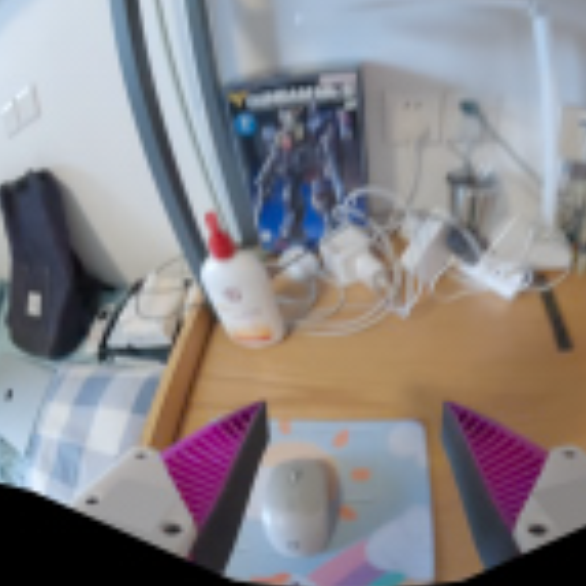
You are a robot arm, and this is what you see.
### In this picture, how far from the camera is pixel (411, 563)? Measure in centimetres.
25.7

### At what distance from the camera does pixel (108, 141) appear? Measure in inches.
23.9

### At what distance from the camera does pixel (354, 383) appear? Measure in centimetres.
42.7

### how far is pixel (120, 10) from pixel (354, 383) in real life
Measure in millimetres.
505

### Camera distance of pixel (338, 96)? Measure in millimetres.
412

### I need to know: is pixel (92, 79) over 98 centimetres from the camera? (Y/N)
N

